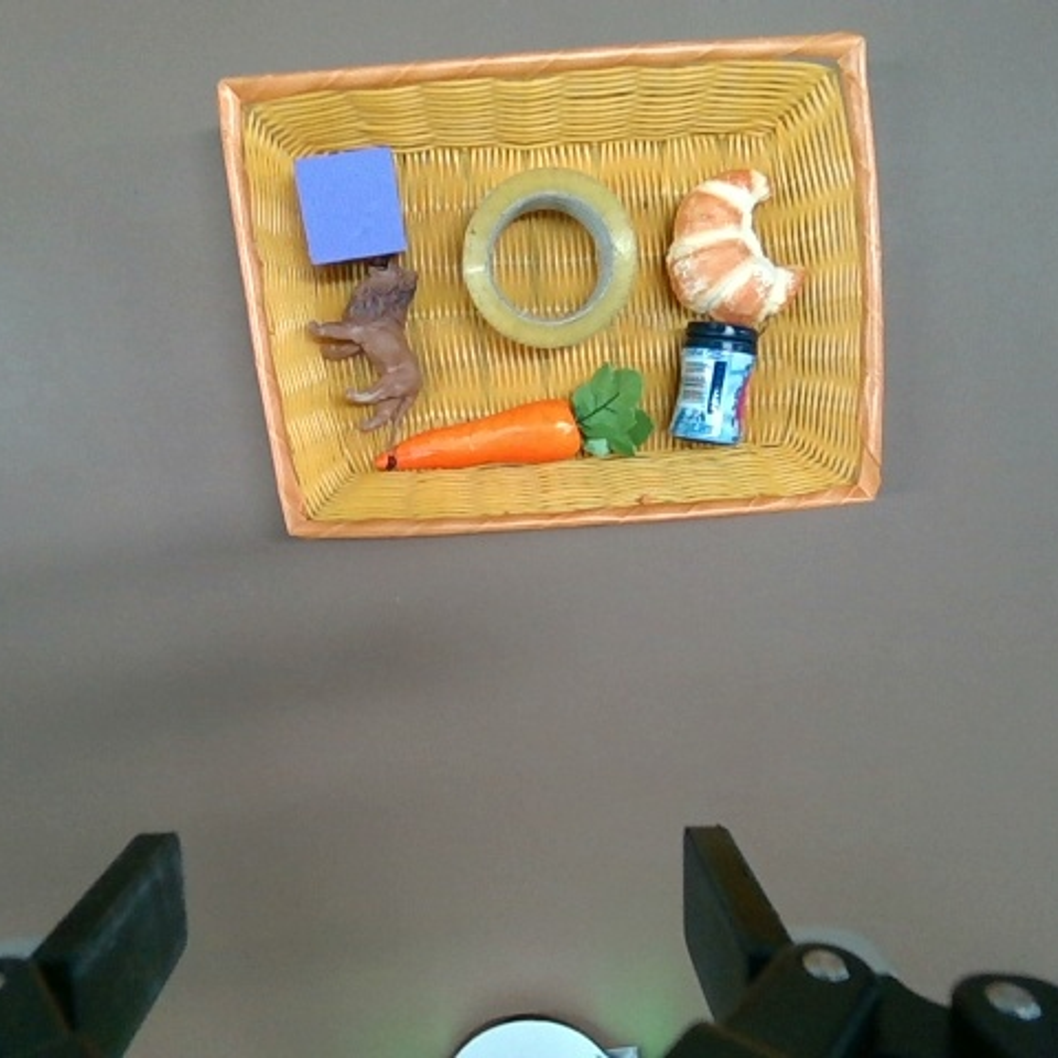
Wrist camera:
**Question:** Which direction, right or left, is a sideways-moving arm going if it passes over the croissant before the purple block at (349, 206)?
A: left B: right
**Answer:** A

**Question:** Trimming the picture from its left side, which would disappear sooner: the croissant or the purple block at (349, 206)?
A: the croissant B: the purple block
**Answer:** B

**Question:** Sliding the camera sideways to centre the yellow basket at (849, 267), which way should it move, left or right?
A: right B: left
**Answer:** A

